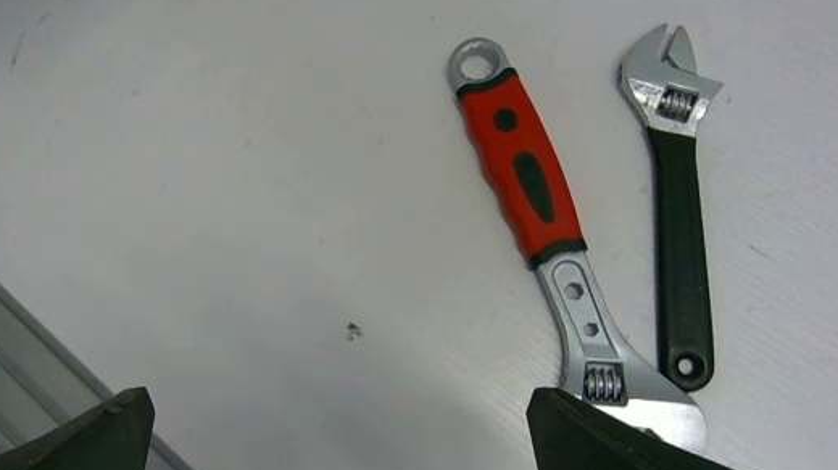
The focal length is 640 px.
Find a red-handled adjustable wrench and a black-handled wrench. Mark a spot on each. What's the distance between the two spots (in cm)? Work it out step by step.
Red-handled adjustable wrench: pixel (605, 372), depth ~ 30.6 cm
Black-handled wrench: pixel (669, 97), depth ~ 32.6 cm
Difference across the image ~ 14.7 cm
Depth difference = 32.6 - 30.6 = 2.0 cm
Total distance = sqrt(difference across the image**2 + depth difference**2) = sqrt(14.7**2 + 2.0**2) = 14.8 cm
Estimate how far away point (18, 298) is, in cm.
39.0
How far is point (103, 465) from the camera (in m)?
0.121
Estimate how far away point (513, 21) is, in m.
0.358
